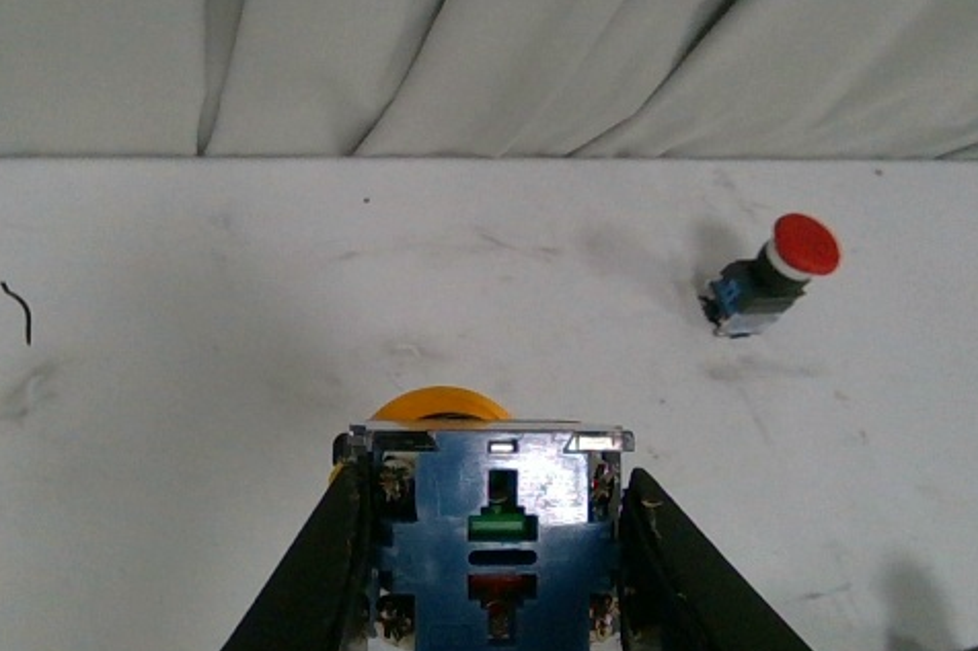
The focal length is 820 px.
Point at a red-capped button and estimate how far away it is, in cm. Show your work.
Pixel: (808, 247)
Edges: (779, 218), (832, 270)
Span in the image = √((832 − 779)² + (270 − 218)²) = 74 px
True span ≈ 3.7 cm
Distance = focal length × true span / span in the image = 820 × 3.7 / 74 = 41.0 cm
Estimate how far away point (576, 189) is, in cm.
50.1
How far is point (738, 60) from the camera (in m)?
0.43
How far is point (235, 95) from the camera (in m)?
0.38
